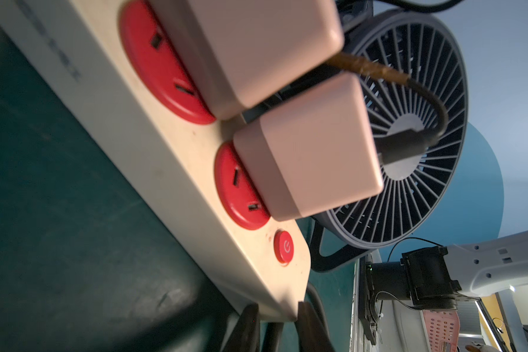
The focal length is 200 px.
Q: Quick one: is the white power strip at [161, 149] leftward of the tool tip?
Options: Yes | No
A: Yes
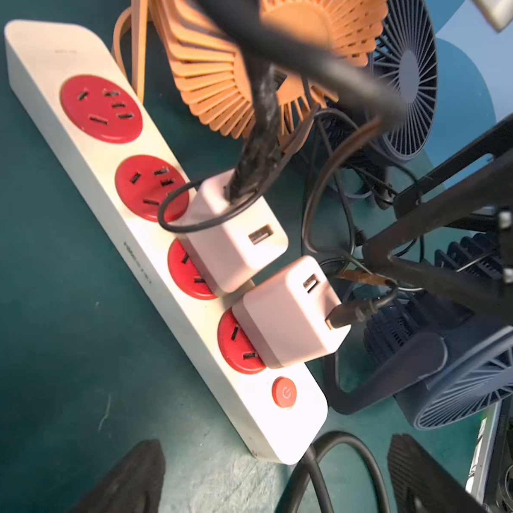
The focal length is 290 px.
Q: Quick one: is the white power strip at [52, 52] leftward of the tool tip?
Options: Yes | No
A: Yes
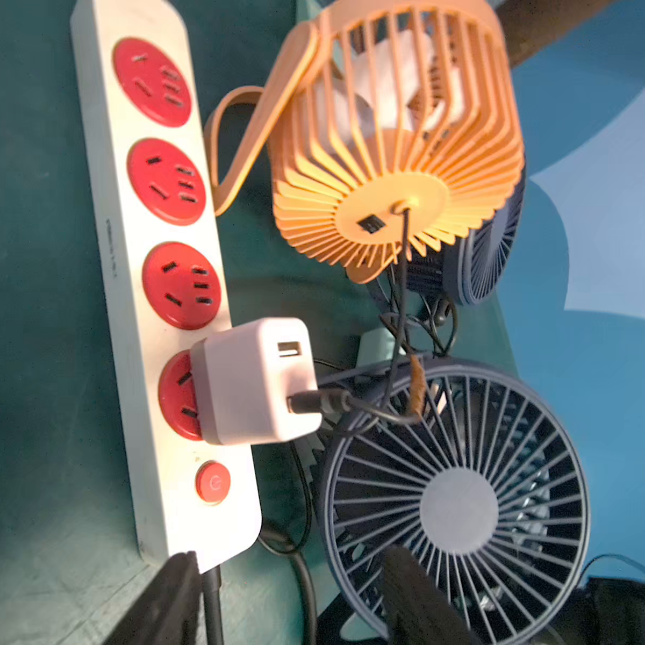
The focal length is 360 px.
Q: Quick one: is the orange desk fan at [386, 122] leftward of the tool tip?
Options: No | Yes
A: No
